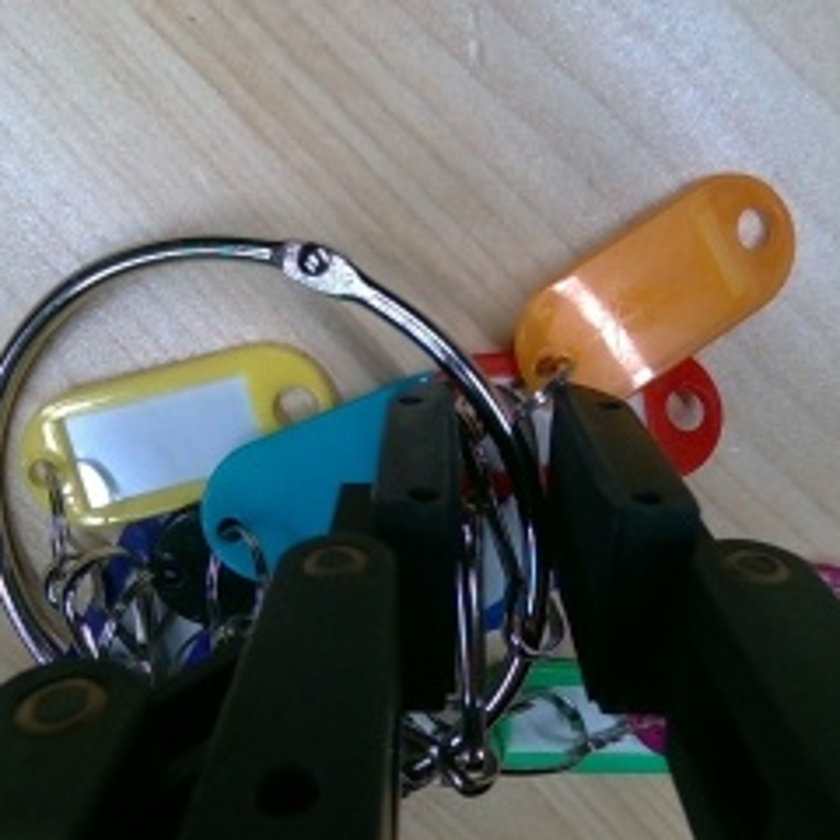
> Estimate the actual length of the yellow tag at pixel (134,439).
Around 5.0 cm.
